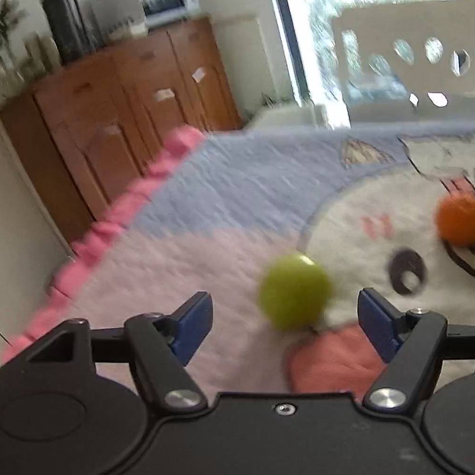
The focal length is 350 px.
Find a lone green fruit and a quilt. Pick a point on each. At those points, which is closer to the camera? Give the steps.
Lone green fruit: at (295, 290), depth ≈ 20.3 cm
Quilt: at (208, 222), depth ≈ 32.6 cm
Compare the depths: 20.3 < 32.6
Closer: lone green fruit
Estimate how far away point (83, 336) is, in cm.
7.9
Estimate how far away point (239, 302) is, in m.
0.240
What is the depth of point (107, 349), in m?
0.087
